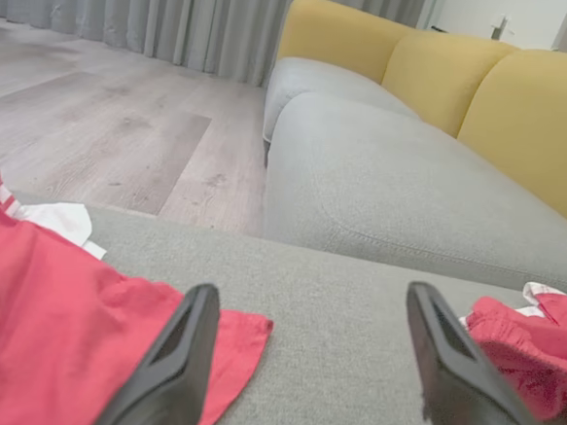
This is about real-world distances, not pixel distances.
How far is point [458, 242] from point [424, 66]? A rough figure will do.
1654 millimetres.
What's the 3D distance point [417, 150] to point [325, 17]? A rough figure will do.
1923 millimetres.
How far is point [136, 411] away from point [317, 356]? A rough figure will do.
211 millimetres.
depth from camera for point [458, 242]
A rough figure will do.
630 millimetres.
